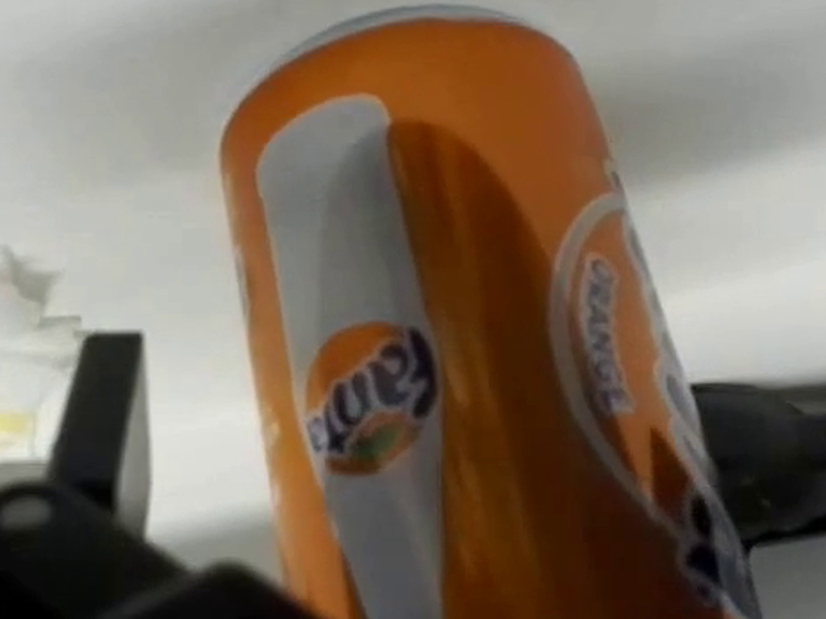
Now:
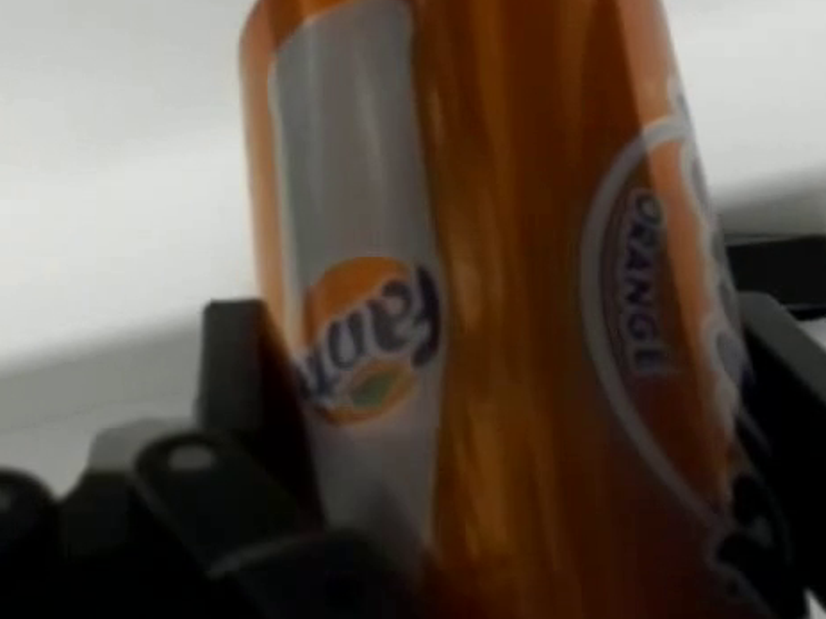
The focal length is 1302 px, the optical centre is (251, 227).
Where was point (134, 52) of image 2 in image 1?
hidden
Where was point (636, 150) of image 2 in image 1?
moved
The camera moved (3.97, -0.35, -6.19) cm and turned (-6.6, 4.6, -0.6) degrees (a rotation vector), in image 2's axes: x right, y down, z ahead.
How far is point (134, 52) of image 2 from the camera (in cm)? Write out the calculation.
Same point in image 1: hidden, so can't triangulate
Depth ~ 26.9 cm
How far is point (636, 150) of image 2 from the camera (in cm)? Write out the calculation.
Same point in image 1: it moved, so can't triangulate
Depth ~ 14.4 cm
